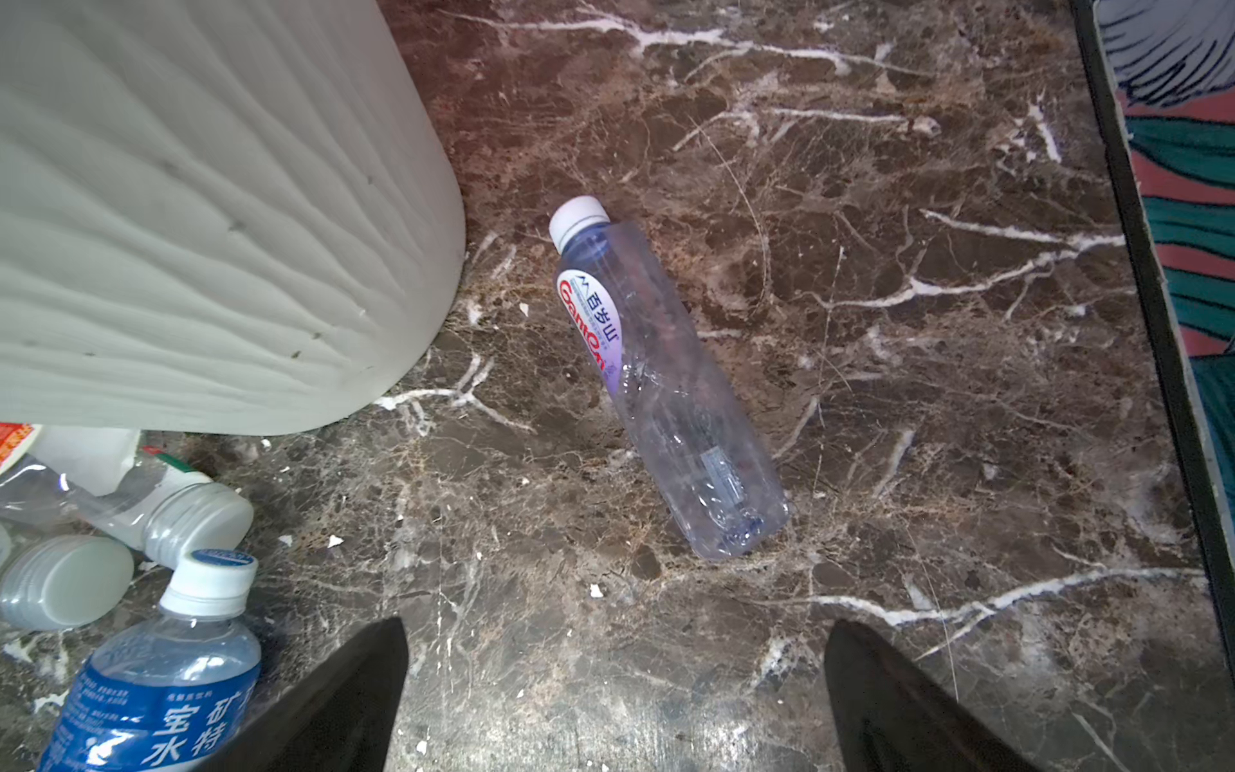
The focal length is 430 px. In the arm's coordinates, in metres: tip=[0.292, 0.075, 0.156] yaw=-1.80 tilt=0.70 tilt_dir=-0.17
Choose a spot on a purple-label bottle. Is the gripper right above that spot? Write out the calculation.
Purple-label bottle: at (658, 374)
Spot straight below the gripper: (622, 562)
Error right in the image ~ 0.019 m
Error up in the image ~ 0.082 m
Image right, in the arm's axes = (cos(yaw), sin(yaw)) = (cos(-1.80), sin(-1.80)) = (-0.227, -0.974)
Image up, in the arm's axes = (-sin(yaw), cos(yaw)) = (0.974, -0.227)
Move = error right * image right + error up * image up = 0.019 * (-0.227, -0.974) + 0.082 * (0.974, -0.227) = (0.076, -0.037) m
Goal = tip + move = (0.292, 0.075) + (0.076, -0.037) = (0.368, 0.038) m
Distance to move = sqrt(0.076**2 + (-0.037)**2) = 0.085 m
Lined up (within 0.02 m)? 0.085 >= 0.02, so no
